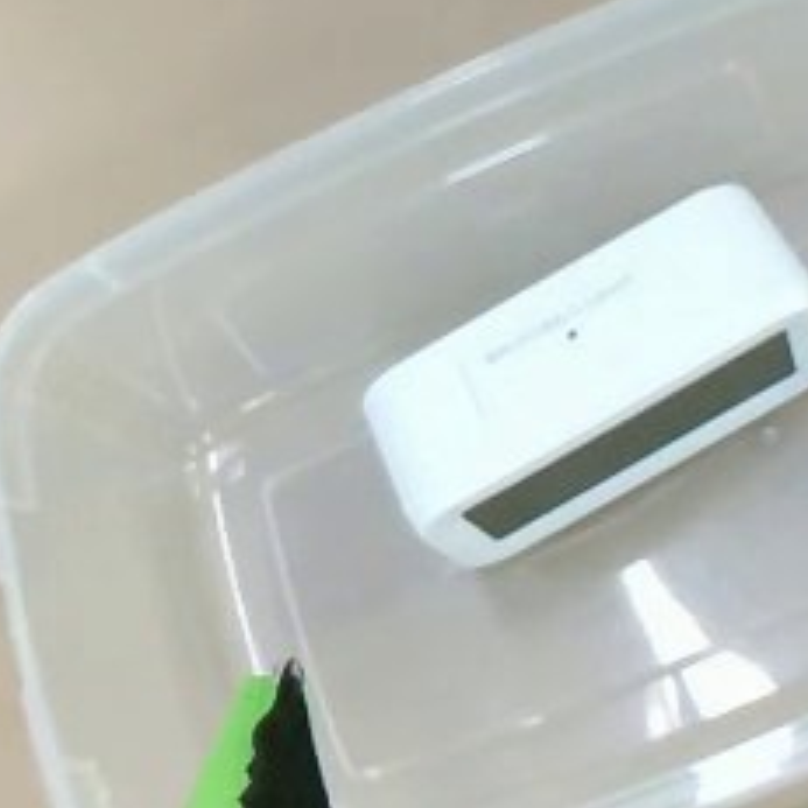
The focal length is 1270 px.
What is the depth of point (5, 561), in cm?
33.7
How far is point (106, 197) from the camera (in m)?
0.503
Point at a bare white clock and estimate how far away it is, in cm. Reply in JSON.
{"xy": [596, 372], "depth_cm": 35.2}
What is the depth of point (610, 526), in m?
0.411
